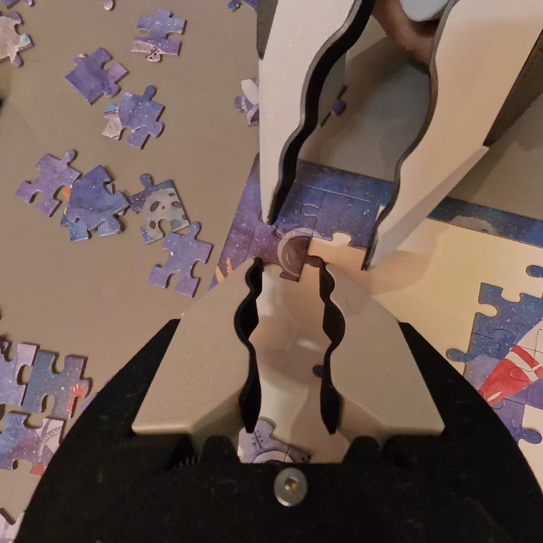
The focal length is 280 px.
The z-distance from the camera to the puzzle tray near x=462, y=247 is 14.6 cm.
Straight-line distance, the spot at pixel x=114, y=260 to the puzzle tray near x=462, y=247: 19.5 cm.
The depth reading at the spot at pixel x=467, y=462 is 5.1 cm.
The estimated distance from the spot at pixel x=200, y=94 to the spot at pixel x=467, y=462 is 21.9 cm.
